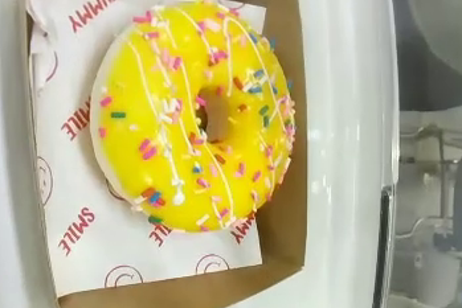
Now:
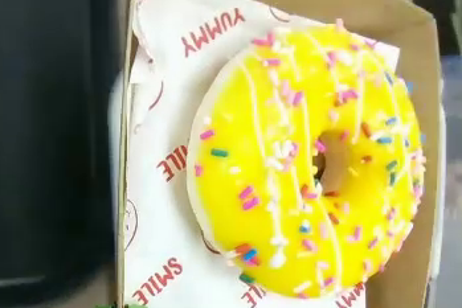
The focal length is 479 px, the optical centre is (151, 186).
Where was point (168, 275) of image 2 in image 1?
moved
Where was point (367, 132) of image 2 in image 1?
moved
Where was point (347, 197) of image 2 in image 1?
moved
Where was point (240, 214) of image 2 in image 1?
moved
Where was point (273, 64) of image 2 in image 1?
moved
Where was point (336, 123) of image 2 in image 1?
moved
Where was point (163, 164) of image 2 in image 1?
moved
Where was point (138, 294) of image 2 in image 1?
moved
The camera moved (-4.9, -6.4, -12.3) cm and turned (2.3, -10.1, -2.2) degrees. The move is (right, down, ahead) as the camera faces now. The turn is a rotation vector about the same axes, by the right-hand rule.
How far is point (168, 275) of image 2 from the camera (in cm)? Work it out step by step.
Same point in image 1: it moved, so can't triangulate
Estimated depth ≈ 15.9 cm
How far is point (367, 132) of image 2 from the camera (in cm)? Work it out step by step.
Same point in image 1: it moved, so can't triangulate
Estimated depth ≈ 14.6 cm
